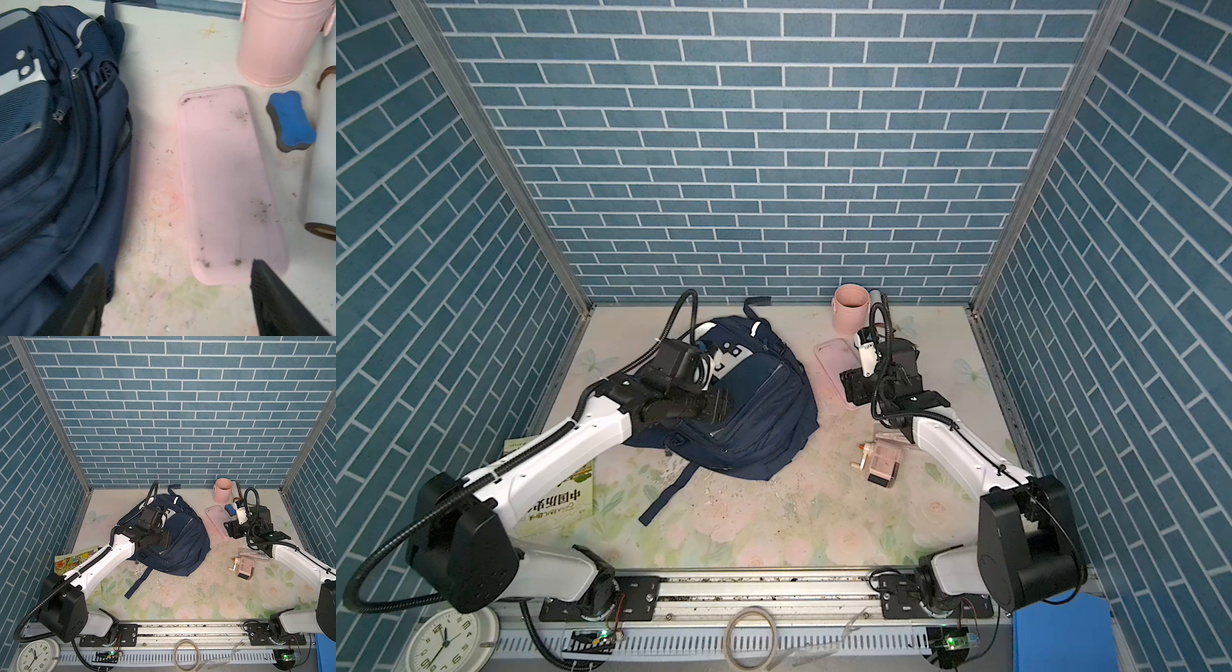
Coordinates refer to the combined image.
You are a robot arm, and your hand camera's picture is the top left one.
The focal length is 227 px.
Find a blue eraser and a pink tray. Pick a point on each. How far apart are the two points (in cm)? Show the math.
Blue eraser: at (292, 121), depth ≈ 26.9 cm
Pink tray: at (223, 184), depth ≈ 23.5 cm
Gap in the image plane ≈ 10.9 cm
Depth gap = 26.9 - 23.5 = 3.4 cm
Straight-line distance = sqrt(gap in the image plane^2 + depth gap^2) = sqrt(10.9^2 + 3.4^2) = 11.4 cm
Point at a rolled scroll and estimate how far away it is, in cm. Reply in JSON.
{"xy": [335, 142], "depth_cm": 24.1}
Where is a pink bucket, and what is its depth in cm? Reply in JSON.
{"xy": [290, 20], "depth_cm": 23.4}
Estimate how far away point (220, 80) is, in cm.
33.5
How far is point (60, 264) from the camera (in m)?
0.19
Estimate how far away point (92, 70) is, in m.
0.29
